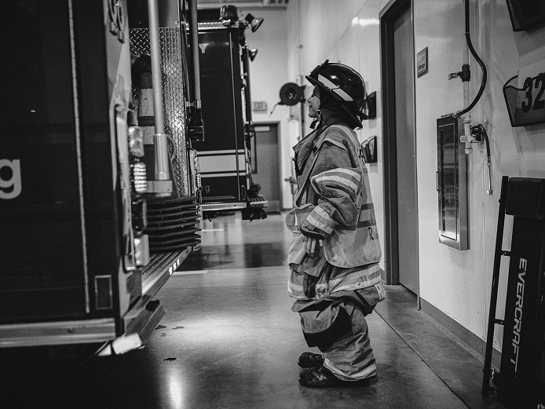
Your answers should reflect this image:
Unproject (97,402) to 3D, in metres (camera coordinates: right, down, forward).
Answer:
(-0.95, 1.08, 3.13)

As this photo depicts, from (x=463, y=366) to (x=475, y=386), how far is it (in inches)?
13.1

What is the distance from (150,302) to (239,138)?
5431mm

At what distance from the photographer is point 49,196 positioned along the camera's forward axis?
191 centimetres

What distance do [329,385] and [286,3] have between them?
14.7m

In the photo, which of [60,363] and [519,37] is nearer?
[60,363]

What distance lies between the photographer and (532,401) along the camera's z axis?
2576mm

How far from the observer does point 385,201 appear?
5.95 metres

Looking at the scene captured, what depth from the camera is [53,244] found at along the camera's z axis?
1909 millimetres

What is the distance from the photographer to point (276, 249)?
29.9 ft

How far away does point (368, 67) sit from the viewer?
21.0 ft

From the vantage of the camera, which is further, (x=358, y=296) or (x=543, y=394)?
(x=358, y=296)

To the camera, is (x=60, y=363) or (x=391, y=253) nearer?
(x=60, y=363)

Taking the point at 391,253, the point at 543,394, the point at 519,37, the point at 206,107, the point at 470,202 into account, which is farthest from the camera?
the point at 206,107

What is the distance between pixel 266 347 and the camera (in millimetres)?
4074

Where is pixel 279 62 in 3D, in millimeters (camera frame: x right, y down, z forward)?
(194, -4127, 16750)

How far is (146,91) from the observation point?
12.6 ft

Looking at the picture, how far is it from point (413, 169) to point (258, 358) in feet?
8.27

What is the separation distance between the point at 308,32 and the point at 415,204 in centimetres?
742

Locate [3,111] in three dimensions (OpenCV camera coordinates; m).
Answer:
(-0.88, -0.30, 1.90)

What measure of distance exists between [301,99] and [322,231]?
9.42m

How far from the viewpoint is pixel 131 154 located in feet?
6.78

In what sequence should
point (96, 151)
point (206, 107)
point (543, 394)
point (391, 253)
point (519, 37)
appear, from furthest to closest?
point (206, 107)
point (391, 253)
point (519, 37)
point (543, 394)
point (96, 151)
